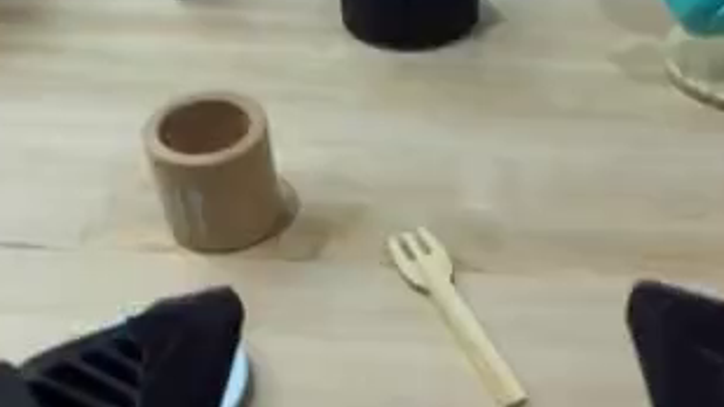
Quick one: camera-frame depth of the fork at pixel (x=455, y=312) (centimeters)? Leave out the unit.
38.8
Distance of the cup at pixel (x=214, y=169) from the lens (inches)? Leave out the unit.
15.6
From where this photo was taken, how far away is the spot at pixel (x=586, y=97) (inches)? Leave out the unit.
20.3
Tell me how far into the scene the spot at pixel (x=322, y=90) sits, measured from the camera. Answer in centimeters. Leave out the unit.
53.3
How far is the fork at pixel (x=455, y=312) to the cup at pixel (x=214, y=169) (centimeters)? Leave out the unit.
12.7
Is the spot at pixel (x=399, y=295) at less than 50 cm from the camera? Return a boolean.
true
